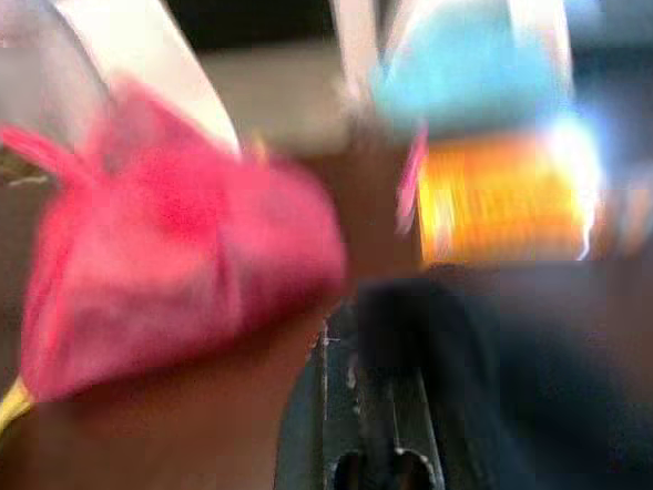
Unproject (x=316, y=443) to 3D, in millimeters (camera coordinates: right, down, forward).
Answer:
(-1, 29, 66)

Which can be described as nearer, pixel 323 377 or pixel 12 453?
pixel 323 377

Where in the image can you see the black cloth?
(522, 398)

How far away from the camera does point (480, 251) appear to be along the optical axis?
373mm

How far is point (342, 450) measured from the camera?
0.210 ft

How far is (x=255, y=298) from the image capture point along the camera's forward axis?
337 millimetres

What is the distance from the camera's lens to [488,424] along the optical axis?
0.070 m

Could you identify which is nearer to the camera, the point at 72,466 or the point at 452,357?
the point at 452,357

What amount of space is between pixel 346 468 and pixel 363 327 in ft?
0.083

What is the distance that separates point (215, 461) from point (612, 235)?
1.137ft

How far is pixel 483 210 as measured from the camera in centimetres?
39.9

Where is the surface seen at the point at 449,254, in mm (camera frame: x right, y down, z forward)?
(104, 8, 378)

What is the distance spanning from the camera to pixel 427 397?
7.1 centimetres

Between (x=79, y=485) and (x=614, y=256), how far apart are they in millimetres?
419

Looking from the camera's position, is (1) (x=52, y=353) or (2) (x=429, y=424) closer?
(2) (x=429, y=424)

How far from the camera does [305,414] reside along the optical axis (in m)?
0.070

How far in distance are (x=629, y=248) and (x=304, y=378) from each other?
36.9cm

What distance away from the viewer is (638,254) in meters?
0.349

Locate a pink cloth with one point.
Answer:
(180, 265)
